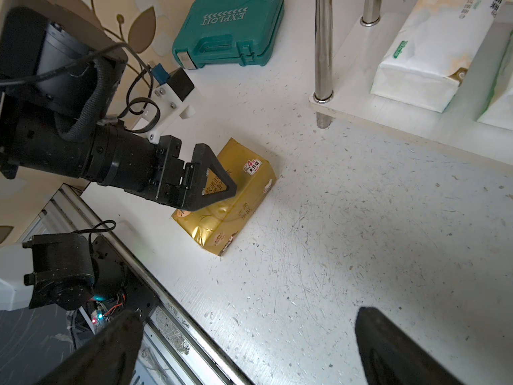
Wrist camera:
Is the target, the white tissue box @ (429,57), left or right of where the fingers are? right
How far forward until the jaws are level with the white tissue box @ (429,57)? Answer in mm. 240
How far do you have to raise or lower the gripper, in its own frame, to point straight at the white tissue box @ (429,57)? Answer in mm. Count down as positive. -106
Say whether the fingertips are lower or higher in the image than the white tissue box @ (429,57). lower
